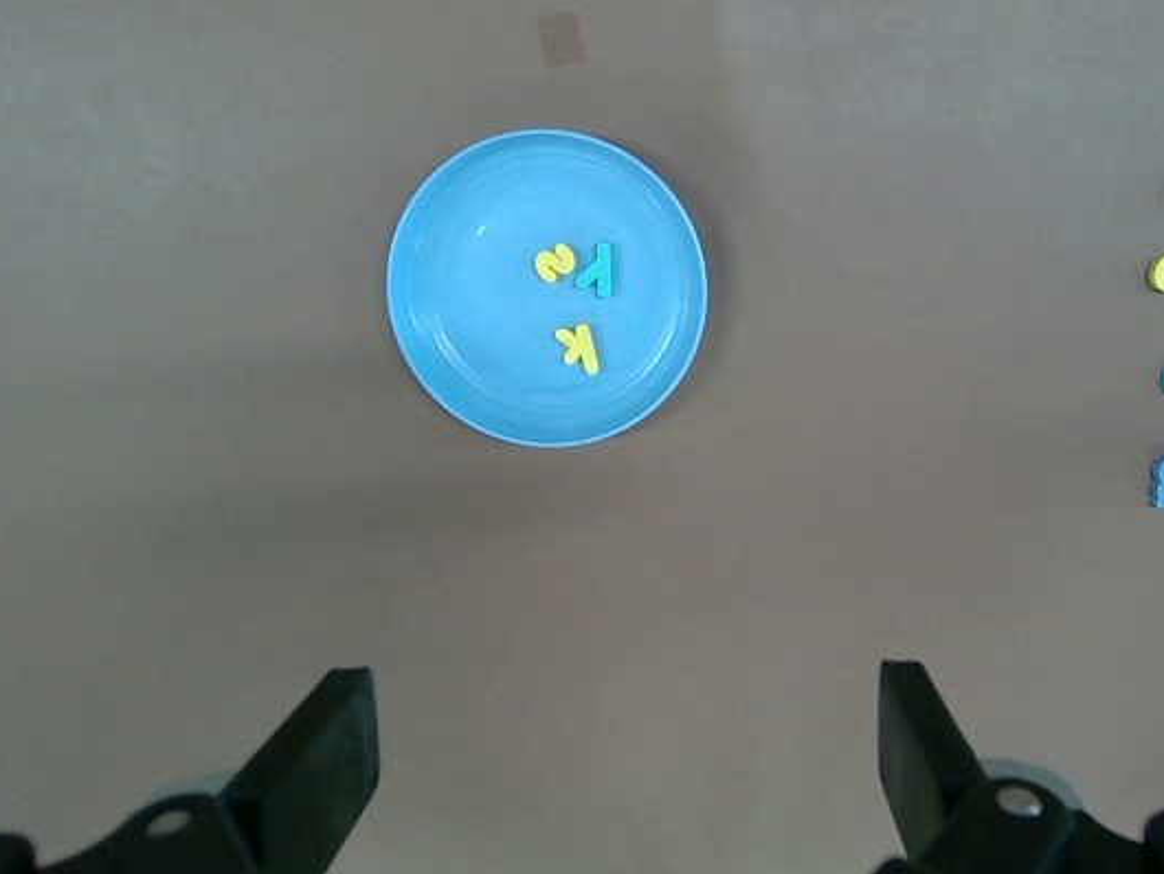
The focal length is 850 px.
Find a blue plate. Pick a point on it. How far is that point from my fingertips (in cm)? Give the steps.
Where the fingertips would meet: at (632, 680), depth ≈ 16.4 cm
Blue plate: at (499, 273), depth ≈ 54.3 cm
Ahead = object depth - fingertip depth = 54.3 - 16.4 = 37.9 cm
Right of the fingertips ≈ -10.8 cm
Down from the fingertips ≈ -11.7 cm
Distance = √(ahead² + right² + down²) = √(37.9² + (-10.8)² + (-11.7)²) = 41.1 cm
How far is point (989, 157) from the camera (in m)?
0.538
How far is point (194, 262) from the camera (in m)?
0.544
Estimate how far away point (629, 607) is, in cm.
59.6
